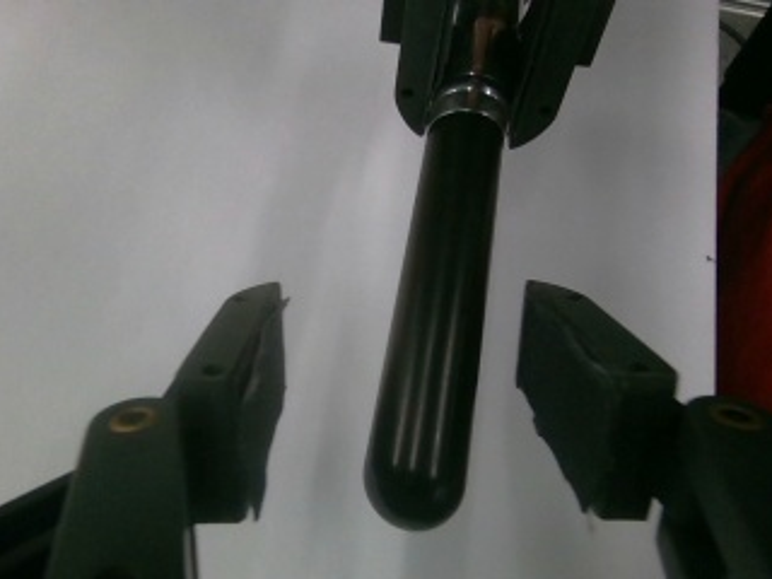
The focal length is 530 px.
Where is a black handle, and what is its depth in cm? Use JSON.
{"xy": [418, 459], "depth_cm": 7.8}
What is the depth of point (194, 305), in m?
0.165
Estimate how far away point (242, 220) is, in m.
0.174
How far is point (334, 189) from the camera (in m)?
0.180
